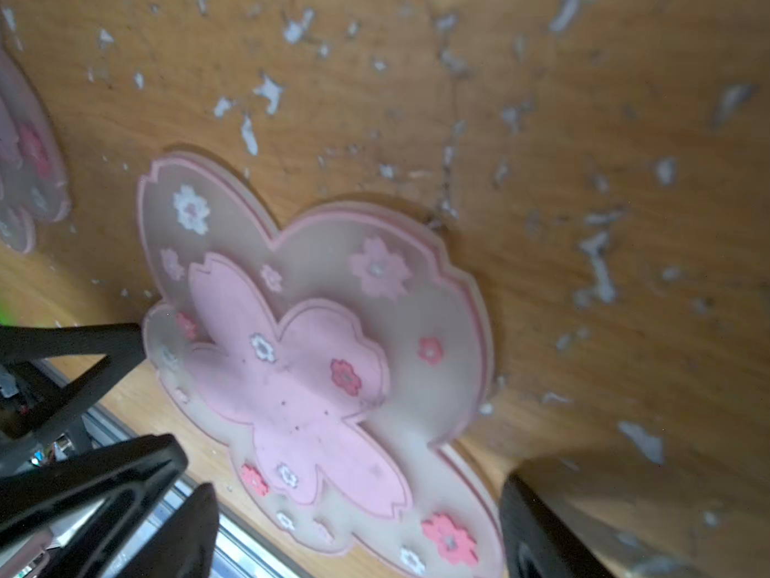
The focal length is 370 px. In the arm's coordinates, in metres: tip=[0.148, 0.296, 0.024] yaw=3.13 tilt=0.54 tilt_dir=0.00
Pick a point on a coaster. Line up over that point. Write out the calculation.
Coaster: pixel (318, 375)
Where the gripper would land: (382, 447)
Gap right in the picture ≈ -0.022 m
Gap up in the picture ≈ 0.016 m
Picture right, in the arm's axes = (cos(yaw), sin(yaw)) = (cos(3.13), sin(3.13)) = (-1.000, 0.012)
Picture up, in the arm's axes = (-sin(yaw), cos(yaw)) = (-0.012, -1.000)
Move = gap right × picture right + gap up × picture up = -0.022 × (-1.000, 0.012) + 0.016 × (-0.012, -1.000) = (0.022, -0.016) m
Target = tip + move = (0.148, 0.296) + (0.022, -0.016) = (0.170, 0.280) m
Length of the move = √(0.022² + (-0.016)²) = 0.027 m
Lined up already (within 0.02 m)? 0.027 ≥ 0.02, so no
